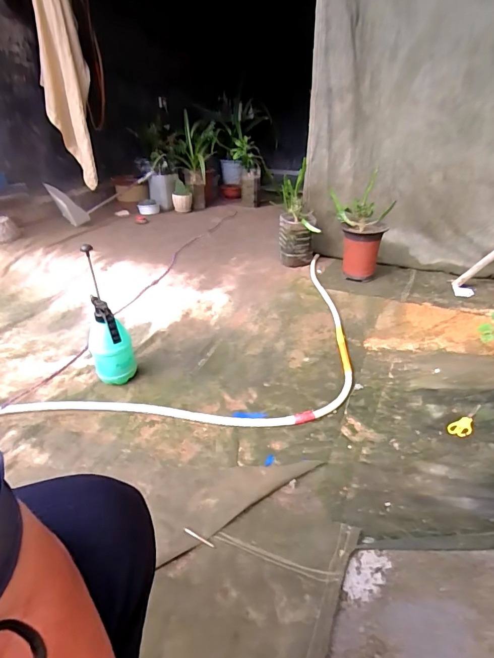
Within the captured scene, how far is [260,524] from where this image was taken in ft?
2.60

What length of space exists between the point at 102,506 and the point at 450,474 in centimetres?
73.8

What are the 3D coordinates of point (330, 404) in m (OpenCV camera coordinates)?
(0.236, 0.214, 1.062)

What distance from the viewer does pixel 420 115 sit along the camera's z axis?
135.0 cm

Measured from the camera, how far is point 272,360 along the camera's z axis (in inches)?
49.76

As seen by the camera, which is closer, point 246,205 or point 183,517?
point 183,517

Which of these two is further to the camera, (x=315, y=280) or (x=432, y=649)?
(x=315, y=280)

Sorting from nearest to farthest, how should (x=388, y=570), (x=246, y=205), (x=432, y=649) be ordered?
(x=432, y=649)
(x=388, y=570)
(x=246, y=205)

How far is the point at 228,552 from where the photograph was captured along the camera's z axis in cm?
75.2

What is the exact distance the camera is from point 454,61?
1.25m

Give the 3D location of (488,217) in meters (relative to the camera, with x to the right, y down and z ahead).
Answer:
(0.936, -0.433, 1.462)

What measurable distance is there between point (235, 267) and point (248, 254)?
0.16m

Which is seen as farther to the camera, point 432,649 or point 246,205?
point 246,205

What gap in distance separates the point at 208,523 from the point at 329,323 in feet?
2.62

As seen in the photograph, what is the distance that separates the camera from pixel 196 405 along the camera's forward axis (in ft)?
3.79

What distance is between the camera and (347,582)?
66.9 centimetres

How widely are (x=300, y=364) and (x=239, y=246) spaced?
0.97 meters

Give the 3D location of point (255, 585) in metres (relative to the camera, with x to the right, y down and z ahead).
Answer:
(0.016, 0.474, 0.696)

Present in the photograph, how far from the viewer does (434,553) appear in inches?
26.02

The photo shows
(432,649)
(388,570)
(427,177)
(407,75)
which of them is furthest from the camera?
(427,177)

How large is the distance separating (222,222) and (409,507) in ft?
6.14

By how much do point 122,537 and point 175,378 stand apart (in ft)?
2.88

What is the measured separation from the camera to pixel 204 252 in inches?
77.23
